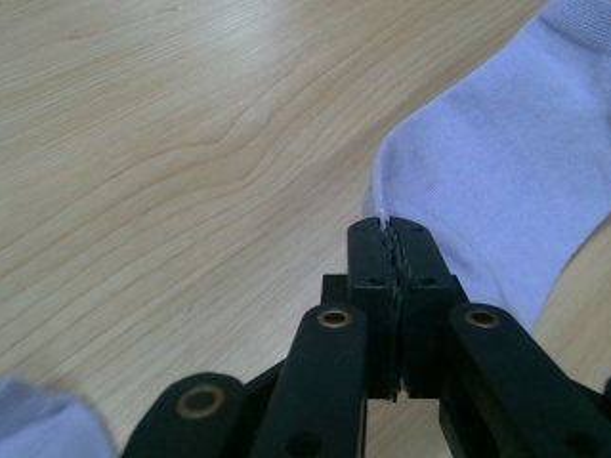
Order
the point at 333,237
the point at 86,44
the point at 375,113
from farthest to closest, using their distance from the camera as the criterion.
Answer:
the point at 86,44 > the point at 375,113 > the point at 333,237

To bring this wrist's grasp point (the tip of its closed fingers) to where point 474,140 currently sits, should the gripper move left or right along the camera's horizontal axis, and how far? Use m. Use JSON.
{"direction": "right", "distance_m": 0.049}

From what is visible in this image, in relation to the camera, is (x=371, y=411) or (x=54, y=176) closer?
(x=371, y=411)

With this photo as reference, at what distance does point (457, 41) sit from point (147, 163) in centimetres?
18.1

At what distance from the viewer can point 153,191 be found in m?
0.186

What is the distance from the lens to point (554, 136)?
0.534 feet

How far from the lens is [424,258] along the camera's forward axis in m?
0.084

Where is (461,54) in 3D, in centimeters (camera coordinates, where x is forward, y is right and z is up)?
(22.7, 8.8, 9.9)

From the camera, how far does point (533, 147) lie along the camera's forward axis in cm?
16.4

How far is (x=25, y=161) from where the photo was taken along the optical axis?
0.194 metres

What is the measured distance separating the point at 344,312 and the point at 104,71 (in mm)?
206

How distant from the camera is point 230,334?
156 millimetres

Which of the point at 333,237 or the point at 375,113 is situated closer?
the point at 333,237

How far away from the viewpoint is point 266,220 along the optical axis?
17.8 cm

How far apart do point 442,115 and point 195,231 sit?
0.110 metres

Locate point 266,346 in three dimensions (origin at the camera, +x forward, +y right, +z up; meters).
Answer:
(0.154, -0.014, -0.043)

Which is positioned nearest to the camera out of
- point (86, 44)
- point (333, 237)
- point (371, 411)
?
point (371, 411)

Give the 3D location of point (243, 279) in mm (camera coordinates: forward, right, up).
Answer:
(166, -24, -20)

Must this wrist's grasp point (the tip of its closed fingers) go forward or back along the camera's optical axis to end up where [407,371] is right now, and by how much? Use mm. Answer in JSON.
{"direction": "back", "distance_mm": 34}

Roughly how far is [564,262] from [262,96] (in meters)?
0.160

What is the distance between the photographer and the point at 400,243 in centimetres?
9.3

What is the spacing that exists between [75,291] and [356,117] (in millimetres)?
143

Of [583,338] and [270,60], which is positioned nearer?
[583,338]

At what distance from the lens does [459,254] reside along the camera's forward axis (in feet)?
0.496

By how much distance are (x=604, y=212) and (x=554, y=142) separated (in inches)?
1.59

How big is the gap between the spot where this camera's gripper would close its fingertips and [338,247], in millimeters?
60

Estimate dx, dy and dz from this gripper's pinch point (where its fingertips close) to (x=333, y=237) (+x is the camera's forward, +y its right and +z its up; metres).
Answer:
(0.062, -0.008, 0.004)
